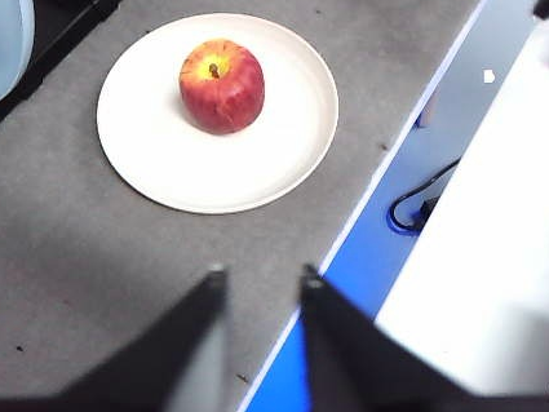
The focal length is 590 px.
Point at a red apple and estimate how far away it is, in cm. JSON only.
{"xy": [221, 75], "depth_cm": 45.9}
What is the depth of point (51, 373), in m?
0.411
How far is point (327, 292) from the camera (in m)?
0.114
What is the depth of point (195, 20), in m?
0.552
